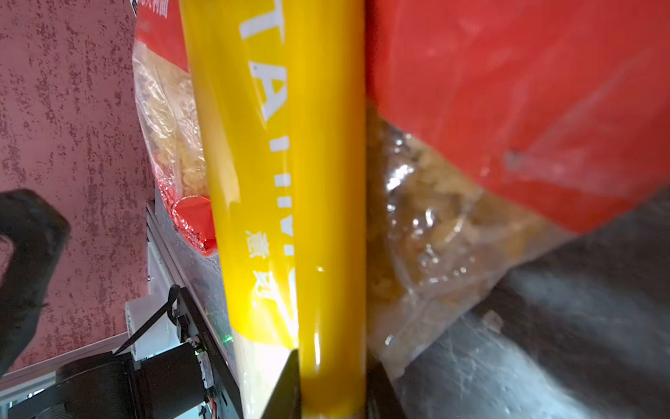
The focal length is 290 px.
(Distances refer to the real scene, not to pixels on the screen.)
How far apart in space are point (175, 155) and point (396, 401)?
0.216 m

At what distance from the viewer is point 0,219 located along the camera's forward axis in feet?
0.258

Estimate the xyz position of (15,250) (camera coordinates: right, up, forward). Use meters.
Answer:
(-0.093, -0.011, 0.083)

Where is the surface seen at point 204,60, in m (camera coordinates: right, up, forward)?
(-0.043, 0.046, 0.094)

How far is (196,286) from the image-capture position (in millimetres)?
355

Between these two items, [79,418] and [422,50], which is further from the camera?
[79,418]

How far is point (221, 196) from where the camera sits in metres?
0.101

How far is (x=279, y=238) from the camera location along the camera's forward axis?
0.285ft

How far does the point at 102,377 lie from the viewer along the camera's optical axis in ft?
0.846

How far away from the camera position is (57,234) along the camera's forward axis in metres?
0.083

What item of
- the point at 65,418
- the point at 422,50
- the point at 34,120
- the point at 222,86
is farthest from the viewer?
the point at 34,120

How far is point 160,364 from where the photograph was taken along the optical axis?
30.1 centimetres

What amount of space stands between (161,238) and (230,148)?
45.0 centimetres

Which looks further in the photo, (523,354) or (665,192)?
(523,354)

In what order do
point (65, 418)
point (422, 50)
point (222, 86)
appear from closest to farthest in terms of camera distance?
point (422, 50)
point (222, 86)
point (65, 418)

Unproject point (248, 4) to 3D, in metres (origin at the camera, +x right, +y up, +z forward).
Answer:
(-0.023, 0.051, 0.077)

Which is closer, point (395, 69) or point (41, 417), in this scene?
point (395, 69)

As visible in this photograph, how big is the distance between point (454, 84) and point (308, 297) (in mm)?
54

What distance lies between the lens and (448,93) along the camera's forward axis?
0.198 ft

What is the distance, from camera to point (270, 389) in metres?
0.105

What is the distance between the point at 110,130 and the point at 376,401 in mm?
533

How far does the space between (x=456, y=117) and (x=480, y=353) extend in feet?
0.292
